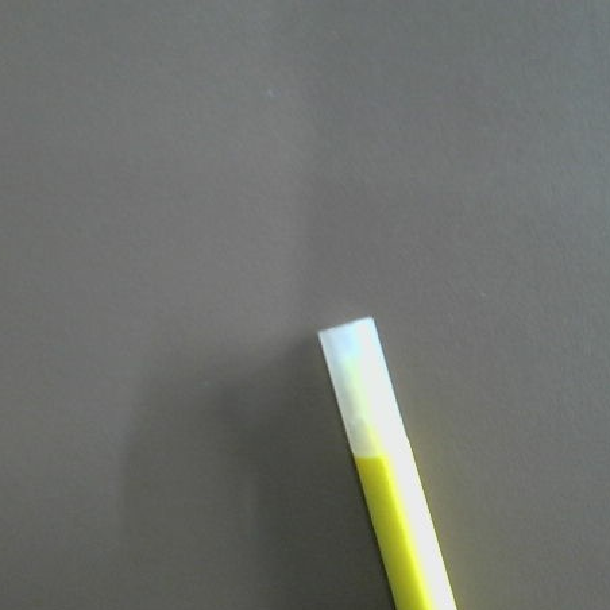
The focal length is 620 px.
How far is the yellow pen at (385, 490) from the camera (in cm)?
16.8
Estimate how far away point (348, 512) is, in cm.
17.6
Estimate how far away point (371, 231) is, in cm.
17.7
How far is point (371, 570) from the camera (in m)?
0.176
